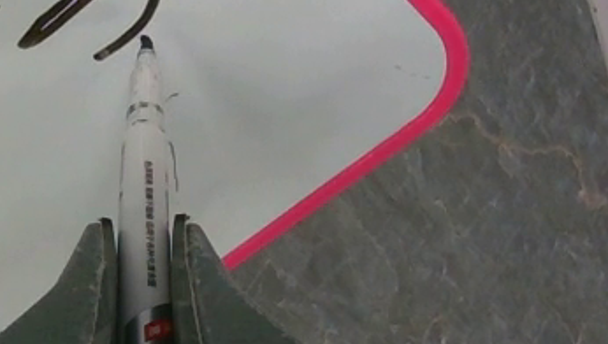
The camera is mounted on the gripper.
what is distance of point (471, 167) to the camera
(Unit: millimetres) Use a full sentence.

The depth of point (471, 167) is 538 millimetres.

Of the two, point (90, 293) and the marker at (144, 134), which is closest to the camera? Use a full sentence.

In this photo, of point (90, 293) and the marker at (144, 134), the one closer to the camera is point (90, 293).

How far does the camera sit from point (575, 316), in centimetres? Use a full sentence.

The distance from the camera to point (575, 316) is 62.6 centimetres.

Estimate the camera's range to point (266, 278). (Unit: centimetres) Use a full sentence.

Seen from the camera, point (266, 278) lies at a depth of 45.0 centimetres.

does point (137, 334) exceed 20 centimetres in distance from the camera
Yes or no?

no

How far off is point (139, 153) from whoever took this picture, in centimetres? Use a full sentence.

From where the picture was taken, point (139, 153) is about 15.3 centimetres away.

